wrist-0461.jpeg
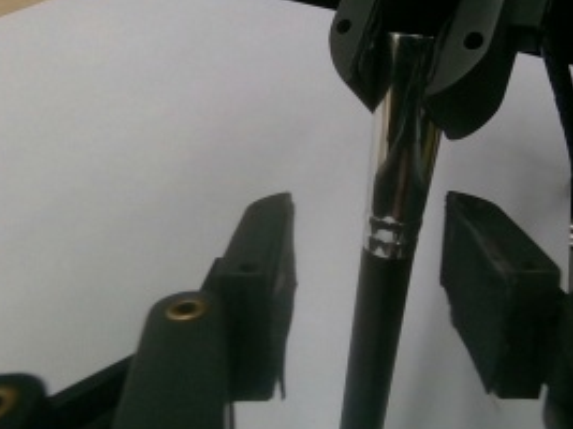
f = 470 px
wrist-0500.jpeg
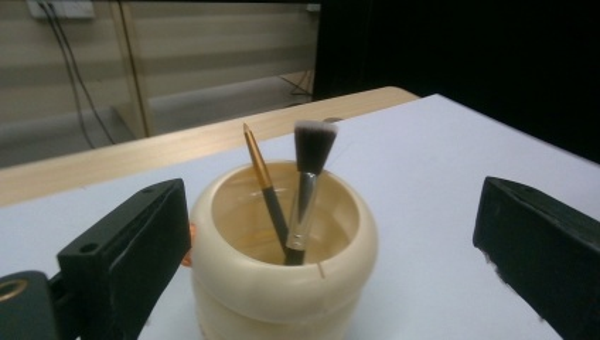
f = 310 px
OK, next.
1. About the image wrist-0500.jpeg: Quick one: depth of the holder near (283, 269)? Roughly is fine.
Roughly 130 millimetres.
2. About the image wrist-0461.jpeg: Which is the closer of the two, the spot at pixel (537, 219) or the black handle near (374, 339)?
The black handle near (374, 339).
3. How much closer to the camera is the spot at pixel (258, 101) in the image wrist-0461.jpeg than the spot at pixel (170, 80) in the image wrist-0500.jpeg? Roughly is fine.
1034 millimetres.
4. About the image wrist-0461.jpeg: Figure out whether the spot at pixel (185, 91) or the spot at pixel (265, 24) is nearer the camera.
The spot at pixel (185, 91).
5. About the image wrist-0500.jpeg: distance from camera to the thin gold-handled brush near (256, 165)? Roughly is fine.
Roughly 183 millimetres.
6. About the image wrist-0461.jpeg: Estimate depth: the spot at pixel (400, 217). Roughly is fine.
Roughly 102 millimetres.
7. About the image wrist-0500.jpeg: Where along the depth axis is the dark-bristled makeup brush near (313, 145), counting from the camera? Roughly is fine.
Roughly 175 millimetres.
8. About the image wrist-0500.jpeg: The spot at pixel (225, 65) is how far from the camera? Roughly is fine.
Roughly 1522 millimetres.
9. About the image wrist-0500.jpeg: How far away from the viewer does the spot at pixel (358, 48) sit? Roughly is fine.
Roughly 1402 millimetres.
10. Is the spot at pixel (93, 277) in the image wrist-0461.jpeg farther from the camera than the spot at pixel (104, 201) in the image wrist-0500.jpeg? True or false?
False.
